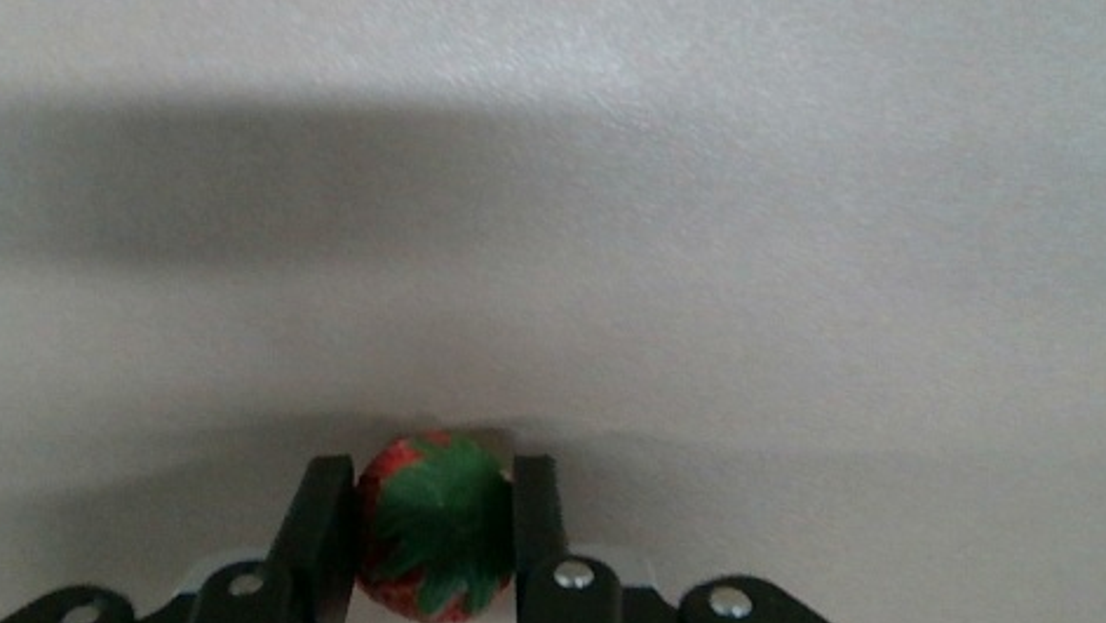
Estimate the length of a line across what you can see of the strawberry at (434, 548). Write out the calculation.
True span: about 2.9 cm
Opposite edges: (434, 433), (434, 621)
Span in pixels = 621 - 433 = 188 px
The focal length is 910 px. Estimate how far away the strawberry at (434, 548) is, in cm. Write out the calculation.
Depth = focal length * true span / span in pixels = 910 * 2.9 / 188 = 14.0 cm
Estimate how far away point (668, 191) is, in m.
0.162
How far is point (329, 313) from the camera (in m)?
0.161
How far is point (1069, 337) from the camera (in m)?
0.168
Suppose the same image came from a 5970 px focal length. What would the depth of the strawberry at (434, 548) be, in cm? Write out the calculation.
Depth = focal length * true span / span in pixels = 5970 * 2.9 / 188 = 92.1 cm
